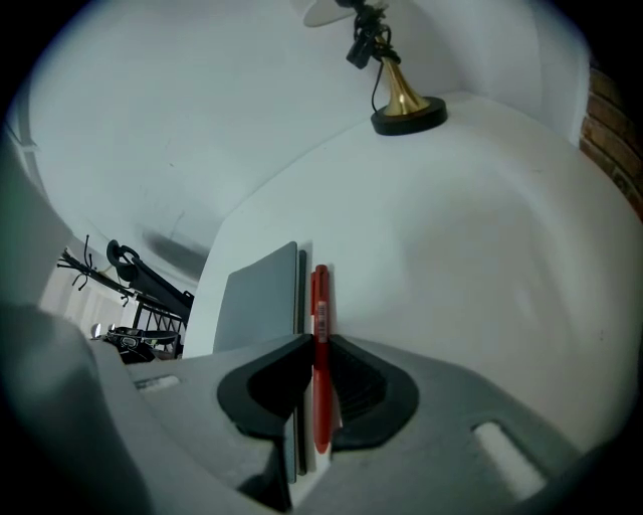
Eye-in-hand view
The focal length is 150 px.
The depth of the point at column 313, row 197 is 217 mm.
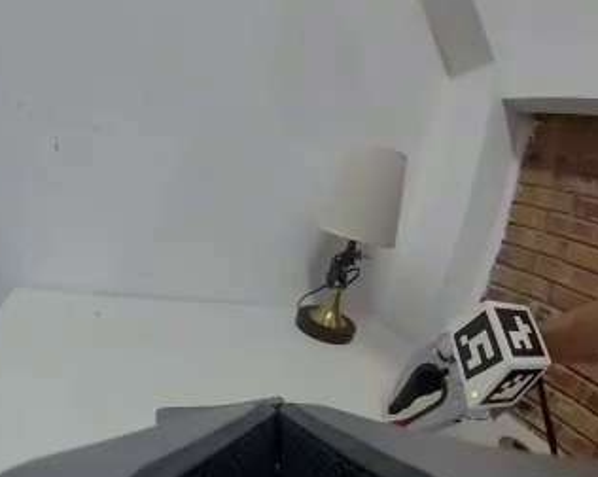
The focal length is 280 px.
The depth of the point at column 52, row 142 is 381 mm.
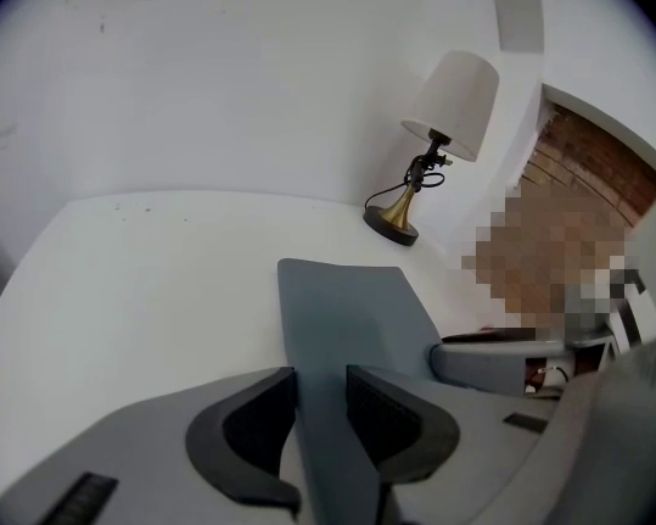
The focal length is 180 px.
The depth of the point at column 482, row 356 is 93 mm.
